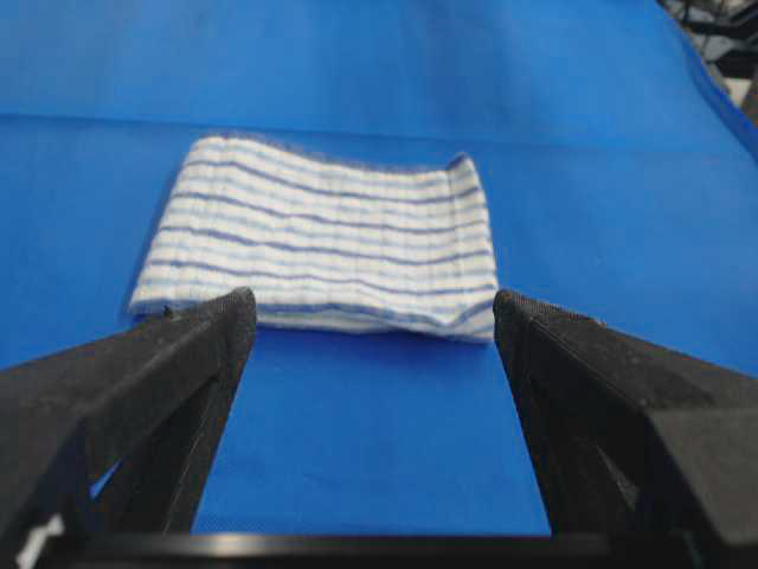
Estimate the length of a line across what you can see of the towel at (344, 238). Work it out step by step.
True span ≈ 18.4 cm
Edges: (158, 222), (493, 251)
Span in pixels = sqrt((493 - 158)^2 + (251 - 222)^2) = 336 px
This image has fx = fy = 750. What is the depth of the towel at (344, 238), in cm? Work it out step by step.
Depth = focal length * true span / span in pixels = 750 * 18.4 / 336 = 41.1 cm
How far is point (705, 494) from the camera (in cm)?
8.8
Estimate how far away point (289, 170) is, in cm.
45.9
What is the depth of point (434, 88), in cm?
57.6
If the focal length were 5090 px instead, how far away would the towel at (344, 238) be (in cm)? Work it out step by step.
Depth = focal length * true span / span in pixels = 5090 * 18.4 / 336 = 278.7 cm
